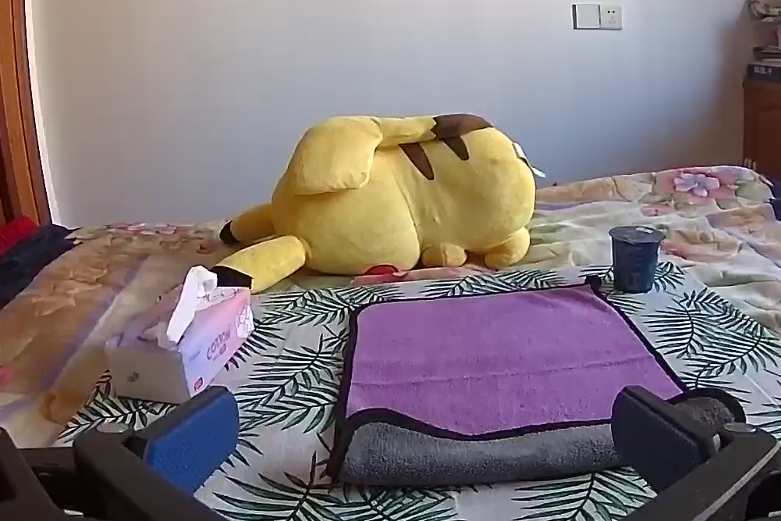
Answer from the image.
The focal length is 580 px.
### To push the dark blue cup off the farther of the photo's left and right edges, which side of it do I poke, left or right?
right

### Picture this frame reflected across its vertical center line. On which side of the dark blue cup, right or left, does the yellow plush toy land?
right

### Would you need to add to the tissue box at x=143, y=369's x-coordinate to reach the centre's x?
yes

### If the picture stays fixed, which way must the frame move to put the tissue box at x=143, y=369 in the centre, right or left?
left

